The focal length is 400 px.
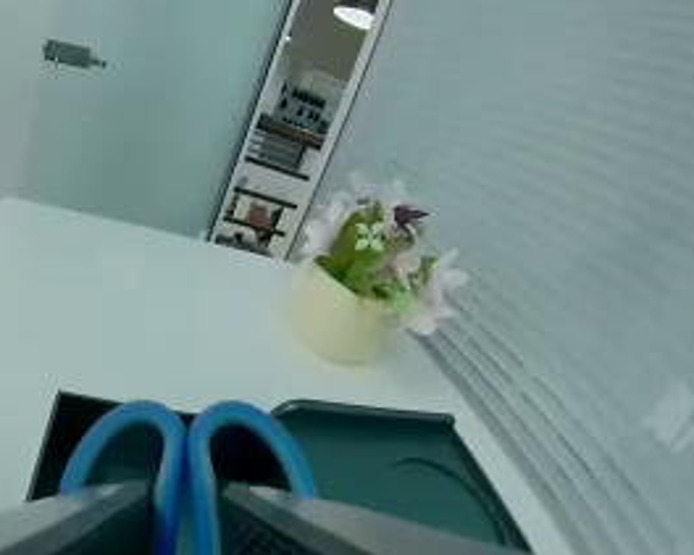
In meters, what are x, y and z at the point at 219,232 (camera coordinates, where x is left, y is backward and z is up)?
(0.669, -2.063, 0.247)

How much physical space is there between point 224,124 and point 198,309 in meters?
1.583

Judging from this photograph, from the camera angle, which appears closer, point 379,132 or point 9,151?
point 379,132

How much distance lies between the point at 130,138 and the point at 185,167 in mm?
303

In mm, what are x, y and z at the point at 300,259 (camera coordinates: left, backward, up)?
(117, -1049, 48)

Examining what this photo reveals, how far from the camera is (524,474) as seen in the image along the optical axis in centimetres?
46.2

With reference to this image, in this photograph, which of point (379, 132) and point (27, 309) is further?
point (379, 132)

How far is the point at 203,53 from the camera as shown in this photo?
5.010ft

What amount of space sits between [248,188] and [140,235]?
166.1 cm

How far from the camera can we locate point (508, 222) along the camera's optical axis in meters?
0.574

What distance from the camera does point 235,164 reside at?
1887 millimetres

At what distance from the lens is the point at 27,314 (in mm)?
265

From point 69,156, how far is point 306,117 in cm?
124.4

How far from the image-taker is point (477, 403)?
0.546 meters

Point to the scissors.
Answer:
(180, 464)

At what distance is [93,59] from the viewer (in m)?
1.253

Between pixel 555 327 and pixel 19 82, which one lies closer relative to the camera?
pixel 555 327

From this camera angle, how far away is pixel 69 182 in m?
1.429
